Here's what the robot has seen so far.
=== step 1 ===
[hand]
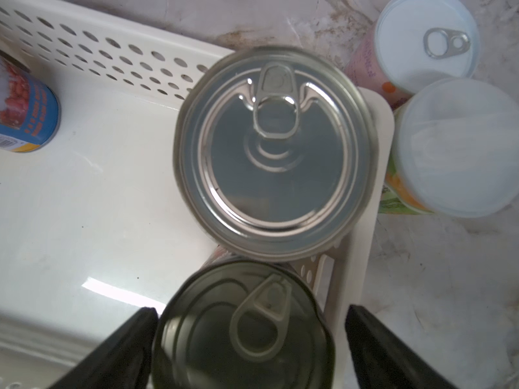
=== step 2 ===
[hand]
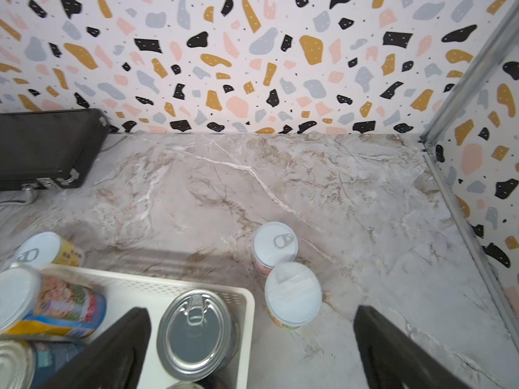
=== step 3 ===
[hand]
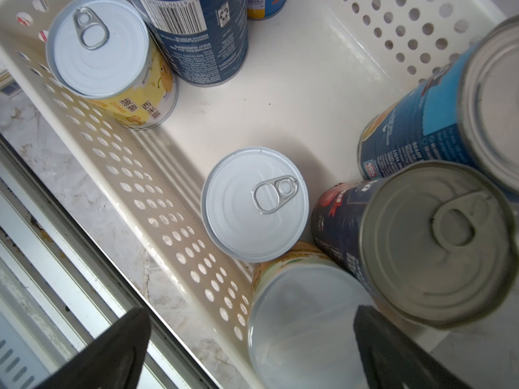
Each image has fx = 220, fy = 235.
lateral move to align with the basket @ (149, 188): left by 87 millimeters
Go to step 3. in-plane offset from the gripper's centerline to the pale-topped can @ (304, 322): right by 27 millimeters, down by 25 millimeters
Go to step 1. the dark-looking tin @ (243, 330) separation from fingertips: 9 millimeters
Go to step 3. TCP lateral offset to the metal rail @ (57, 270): left by 195 millimeters
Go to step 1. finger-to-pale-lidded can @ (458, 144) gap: 139 millimeters
